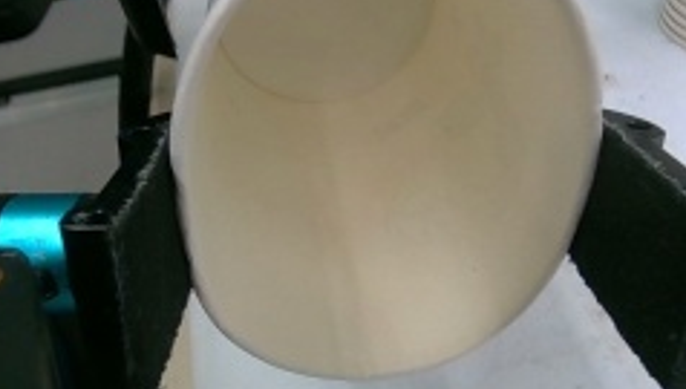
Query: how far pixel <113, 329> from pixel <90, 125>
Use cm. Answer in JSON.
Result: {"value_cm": 134.4}
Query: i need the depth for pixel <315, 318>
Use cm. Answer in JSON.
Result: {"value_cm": 10.4}
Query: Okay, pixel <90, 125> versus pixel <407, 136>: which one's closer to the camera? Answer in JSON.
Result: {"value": "pixel <407, 136>"}
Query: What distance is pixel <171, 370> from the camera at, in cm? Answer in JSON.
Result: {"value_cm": 22.5}
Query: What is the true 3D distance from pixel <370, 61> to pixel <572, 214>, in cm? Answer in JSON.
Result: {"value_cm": 6.6}
